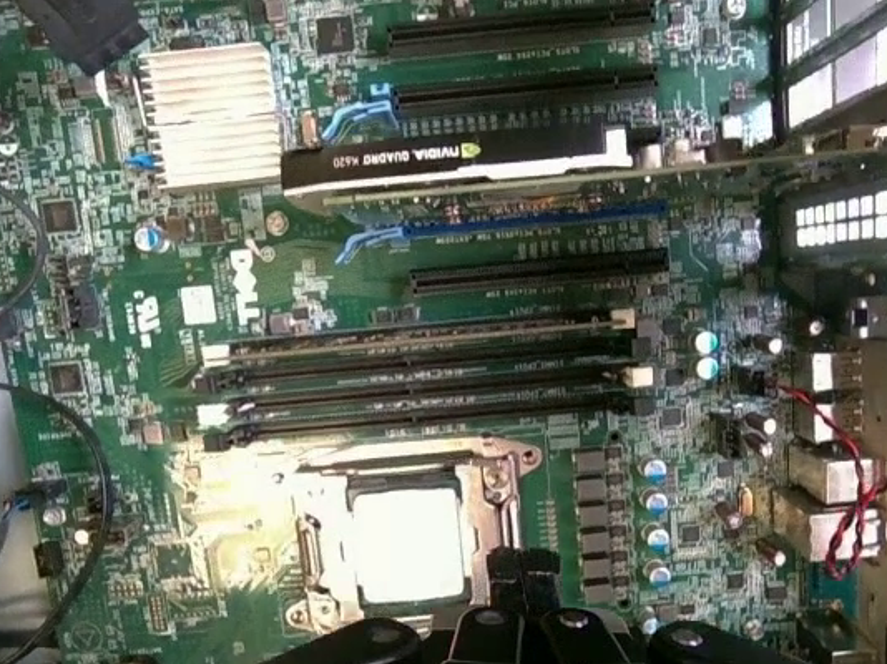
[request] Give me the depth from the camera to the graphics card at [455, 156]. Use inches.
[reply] 6.4in.
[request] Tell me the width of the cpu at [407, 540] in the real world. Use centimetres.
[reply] 4.0cm.
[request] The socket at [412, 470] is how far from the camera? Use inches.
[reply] 9.5in.
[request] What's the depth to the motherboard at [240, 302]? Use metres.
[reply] 0.238m.
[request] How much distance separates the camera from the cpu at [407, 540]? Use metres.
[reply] 0.241m.
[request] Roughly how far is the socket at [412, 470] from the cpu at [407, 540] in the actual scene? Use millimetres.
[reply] 26mm.
